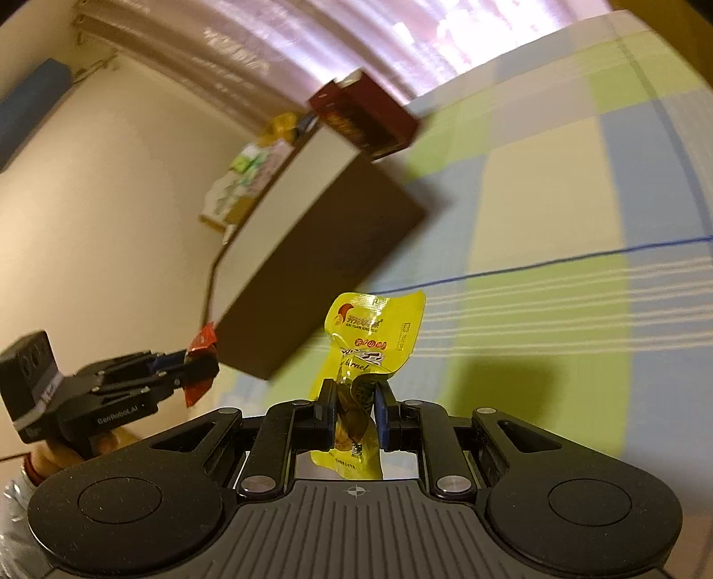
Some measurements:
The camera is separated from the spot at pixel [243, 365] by 0.45 m.
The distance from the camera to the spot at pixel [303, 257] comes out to 0.37 m.
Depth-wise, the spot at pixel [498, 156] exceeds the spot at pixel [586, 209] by 0.11 m.
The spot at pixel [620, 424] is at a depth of 0.14 m.
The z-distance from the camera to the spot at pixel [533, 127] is 0.29 m.
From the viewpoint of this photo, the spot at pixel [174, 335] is 1.61 m away.
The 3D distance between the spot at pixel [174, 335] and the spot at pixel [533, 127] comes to 1.81 m.
